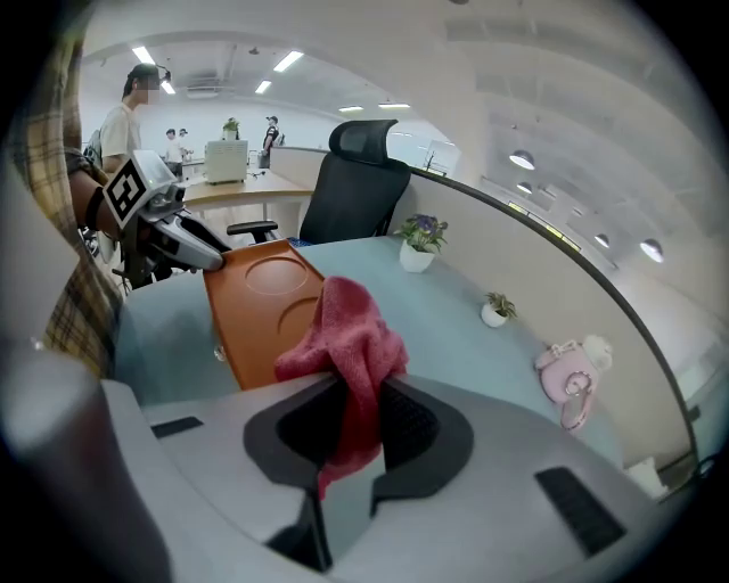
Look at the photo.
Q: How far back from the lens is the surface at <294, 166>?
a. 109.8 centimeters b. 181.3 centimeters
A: a.
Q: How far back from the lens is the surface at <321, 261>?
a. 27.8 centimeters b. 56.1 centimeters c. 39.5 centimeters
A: c.
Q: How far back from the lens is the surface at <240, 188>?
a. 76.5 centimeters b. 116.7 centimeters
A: a.
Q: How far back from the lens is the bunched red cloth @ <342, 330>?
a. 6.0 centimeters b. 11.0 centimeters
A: b.
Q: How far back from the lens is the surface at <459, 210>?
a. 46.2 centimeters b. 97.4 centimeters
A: a.
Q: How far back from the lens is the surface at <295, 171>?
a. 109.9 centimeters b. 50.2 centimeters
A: a.
